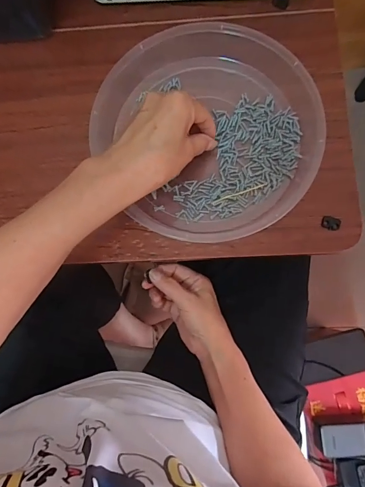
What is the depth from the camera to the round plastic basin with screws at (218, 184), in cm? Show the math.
Edge pixels: (89, 131), (326, 131)
Physical span parallel to the image plane ~ 25.4 cm
Span in pixels = 326 - 89 = 237 px
Focal length ~ 360 px
Distance from the camera = focal length * physical span / span in pixels = 360 * 25.4 / 237 = 38.6 cm
